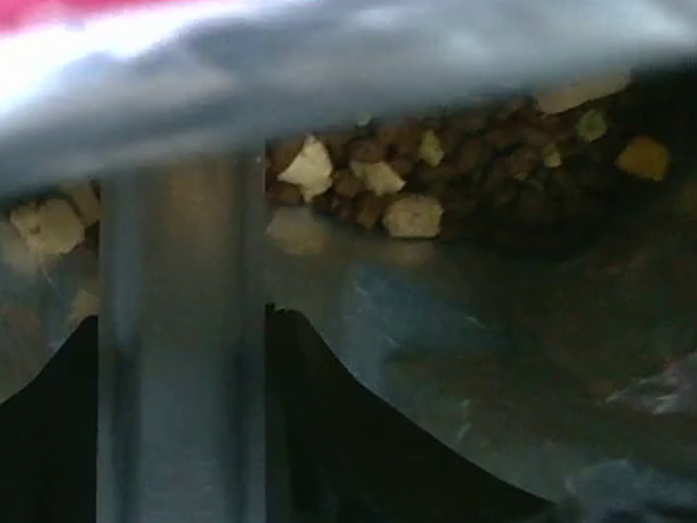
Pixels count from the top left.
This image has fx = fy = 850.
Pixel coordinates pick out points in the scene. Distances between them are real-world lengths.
The distance from the point at (x=527, y=433) to the point at (x=175, y=295) is 0.075 meters.
Out of the point at (x=350, y=494) and the point at (x=163, y=201), closest to the camera is the point at (x=350, y=494).
In this image, the point at (x=527, y=433) is behind the point at (x=407, y=478) by roughly 0.075 meters.
The distance from the camera to the point at (x=686, y=187) is 0.207 meters.
As the crow flies, the point at (x=588, y=213) to the point at (x=163, y=201) is 0.127 meters.
